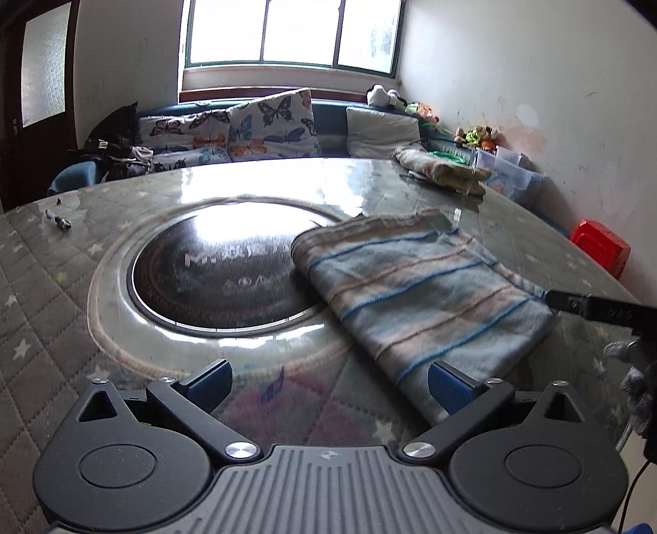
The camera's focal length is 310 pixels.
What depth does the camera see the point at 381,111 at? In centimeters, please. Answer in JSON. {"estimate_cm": 203}
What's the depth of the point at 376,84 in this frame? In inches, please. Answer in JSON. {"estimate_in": 98}
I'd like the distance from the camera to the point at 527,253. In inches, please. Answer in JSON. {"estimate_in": 15}
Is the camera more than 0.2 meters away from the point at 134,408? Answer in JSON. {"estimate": false}
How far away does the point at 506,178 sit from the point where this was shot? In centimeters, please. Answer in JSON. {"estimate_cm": 153}
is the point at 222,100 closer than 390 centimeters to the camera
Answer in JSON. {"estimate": true}
